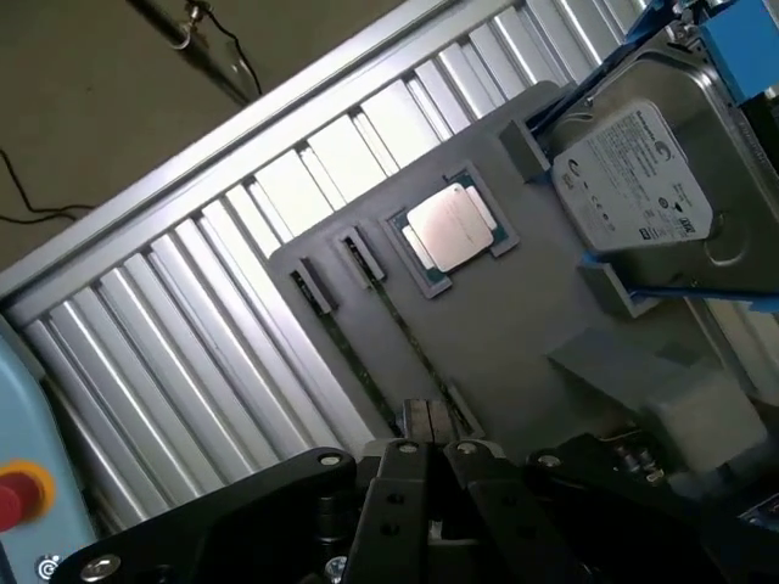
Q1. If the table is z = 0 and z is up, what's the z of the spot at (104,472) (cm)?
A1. 0.0

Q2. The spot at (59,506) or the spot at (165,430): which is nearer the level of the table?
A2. spot at (165,430)

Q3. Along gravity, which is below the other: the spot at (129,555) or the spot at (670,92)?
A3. spot at (670,92)

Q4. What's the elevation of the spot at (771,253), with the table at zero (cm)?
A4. 14.1

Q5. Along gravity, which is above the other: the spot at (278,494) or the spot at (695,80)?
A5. spot at (278,494)

